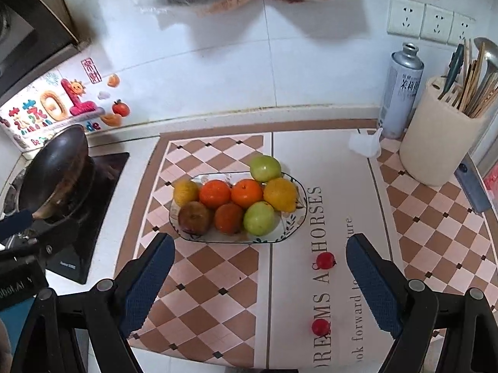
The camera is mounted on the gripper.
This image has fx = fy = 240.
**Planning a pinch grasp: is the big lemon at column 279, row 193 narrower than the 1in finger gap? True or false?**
false

